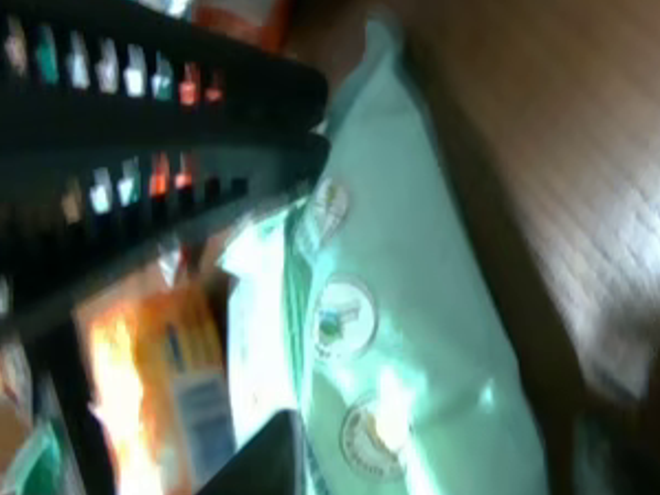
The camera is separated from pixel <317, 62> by 153 mm.
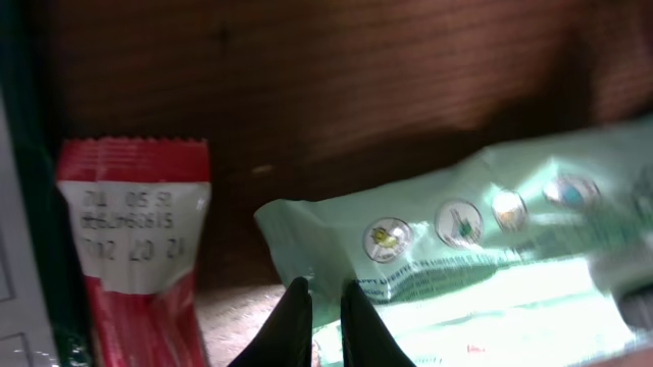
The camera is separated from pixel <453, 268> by 86 mm.
